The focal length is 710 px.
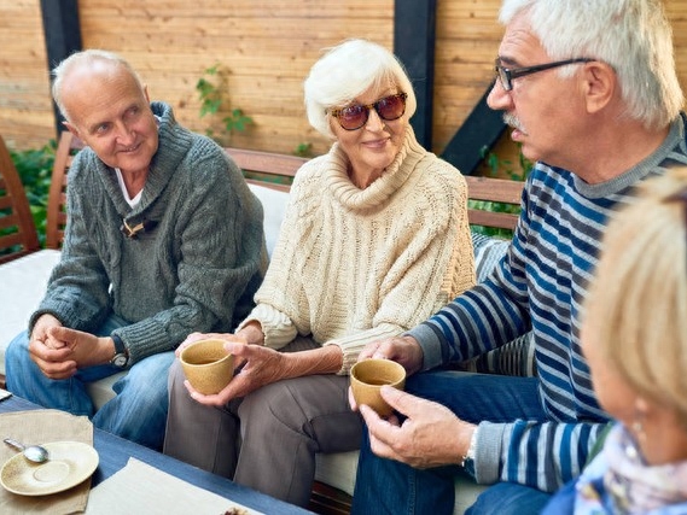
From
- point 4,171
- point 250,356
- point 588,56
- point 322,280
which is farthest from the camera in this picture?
point 4,171

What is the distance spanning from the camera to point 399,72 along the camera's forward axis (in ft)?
6.98

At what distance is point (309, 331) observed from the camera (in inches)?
91.1

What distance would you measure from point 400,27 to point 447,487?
128 inches

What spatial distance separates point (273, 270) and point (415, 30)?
2548 mm

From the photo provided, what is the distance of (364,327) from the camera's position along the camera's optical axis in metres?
2.14

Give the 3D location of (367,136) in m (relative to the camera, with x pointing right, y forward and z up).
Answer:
(0.07, 2.10, 0.36)

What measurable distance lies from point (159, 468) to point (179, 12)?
4.69 metres

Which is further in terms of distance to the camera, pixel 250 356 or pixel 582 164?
pixel 250 356

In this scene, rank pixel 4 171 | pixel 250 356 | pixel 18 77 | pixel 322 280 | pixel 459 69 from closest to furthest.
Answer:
pixel 250 356 < pixel 322 280 < pixel 4 171 < pixel 459 69 < pixel 18 77

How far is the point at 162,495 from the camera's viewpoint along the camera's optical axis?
4.89ft

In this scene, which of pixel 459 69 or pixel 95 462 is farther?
pixel 459 69

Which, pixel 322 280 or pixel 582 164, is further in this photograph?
pixel 322 280

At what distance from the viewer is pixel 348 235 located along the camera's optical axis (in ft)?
7.22

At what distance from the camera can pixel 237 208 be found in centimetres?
248

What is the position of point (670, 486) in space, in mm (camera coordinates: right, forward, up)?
(372, 794, -261)

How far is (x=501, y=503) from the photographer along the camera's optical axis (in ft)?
4.84

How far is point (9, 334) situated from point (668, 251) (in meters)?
2.65

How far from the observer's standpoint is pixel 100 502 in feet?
4.84

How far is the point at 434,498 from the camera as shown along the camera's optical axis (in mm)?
1716

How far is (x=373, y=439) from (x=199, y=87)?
14.5 feet

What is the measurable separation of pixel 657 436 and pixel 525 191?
1106 millimetres

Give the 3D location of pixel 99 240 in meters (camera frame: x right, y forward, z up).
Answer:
(-0.87, 2.53, 0.06)
